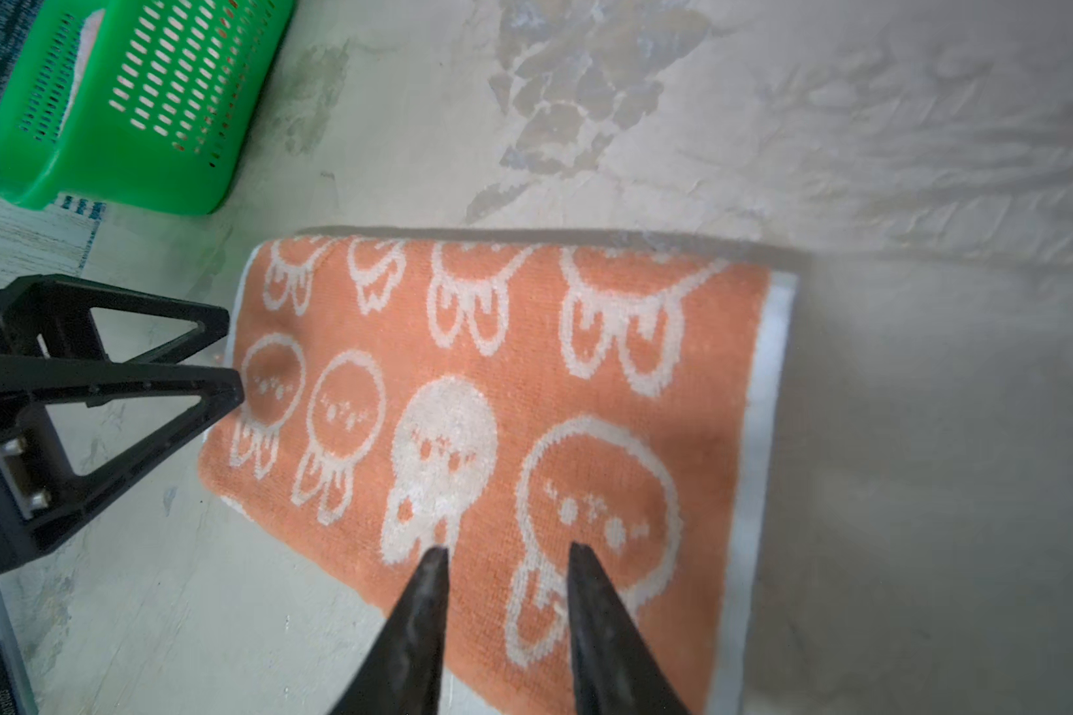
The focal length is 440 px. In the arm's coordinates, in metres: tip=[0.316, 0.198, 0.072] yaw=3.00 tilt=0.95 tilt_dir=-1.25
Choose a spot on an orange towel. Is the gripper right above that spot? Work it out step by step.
Orange towel: at (498, 398)
Spot straight below the gripper: (596, 548)
Error right in the picture: about -0.024 m
Error up in the picture: about 0.044 m
Picture right, in the arm's axes = (cos(yaw), sin(yaw)) = (cos(3.00), sin(3.00)) = (-0.990, 0.141)
Picture up, in the arm's axes = (-sin(yaw), cos(yaw)) = (-0.141, -0.990)
Move = error right * picture right + error up * picture up = -0.024 * (-0.990, 0.141) + 0.044 * (-0.141, -0.990) = (0.018, -0.047) m
New position = tip + move = (0.316, 0.198) + (0.018, -0.047) = (0.334, 0.151) m
Distance to move = sqrt(0.018^2 + (-0.047)^2) = 0.050 m
Lined up (within 0.02 m)? 0.050 >= 0.02, so no
